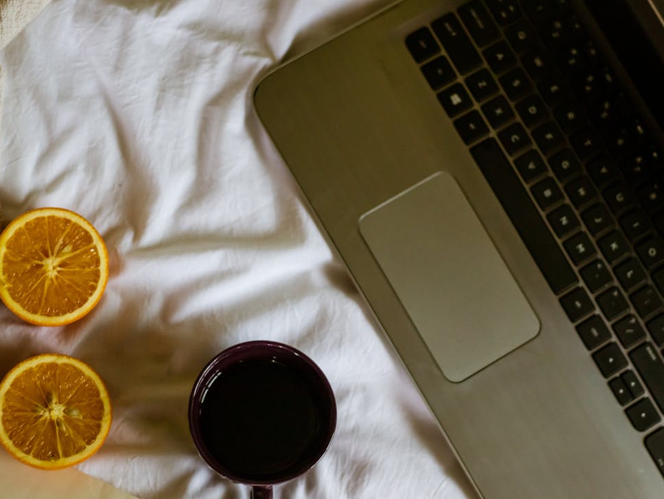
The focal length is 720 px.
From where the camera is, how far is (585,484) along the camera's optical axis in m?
0.54

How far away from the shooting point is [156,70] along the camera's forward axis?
24.3 inches

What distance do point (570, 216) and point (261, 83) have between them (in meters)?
0.26

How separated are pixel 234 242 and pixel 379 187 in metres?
0.13

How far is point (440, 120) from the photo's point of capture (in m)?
0.56

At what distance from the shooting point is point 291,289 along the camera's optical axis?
61 centimetres

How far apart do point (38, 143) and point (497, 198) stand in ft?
1.25

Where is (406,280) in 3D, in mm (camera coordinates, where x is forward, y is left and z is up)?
(553, -57, -24)

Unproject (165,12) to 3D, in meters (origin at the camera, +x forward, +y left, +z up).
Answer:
(0.61, 0.14, 0.20)

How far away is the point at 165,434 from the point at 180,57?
31 cm

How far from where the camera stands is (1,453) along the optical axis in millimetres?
562

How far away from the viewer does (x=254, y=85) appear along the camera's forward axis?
0.61 meters

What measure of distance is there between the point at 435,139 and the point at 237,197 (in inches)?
6.8

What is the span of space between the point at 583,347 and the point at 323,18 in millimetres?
351

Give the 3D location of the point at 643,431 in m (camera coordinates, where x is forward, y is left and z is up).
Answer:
(0.54, -0.24, -0.14)

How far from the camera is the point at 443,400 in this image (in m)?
0.55

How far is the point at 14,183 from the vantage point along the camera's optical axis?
1.98ft

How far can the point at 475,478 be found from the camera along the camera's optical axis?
551mm
